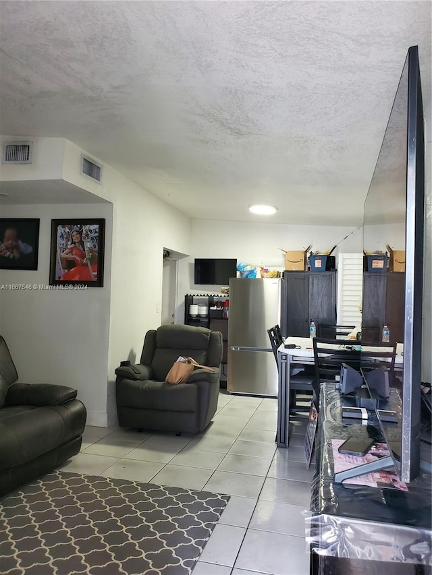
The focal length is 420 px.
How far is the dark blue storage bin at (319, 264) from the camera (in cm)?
619.5
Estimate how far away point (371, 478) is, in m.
1.286
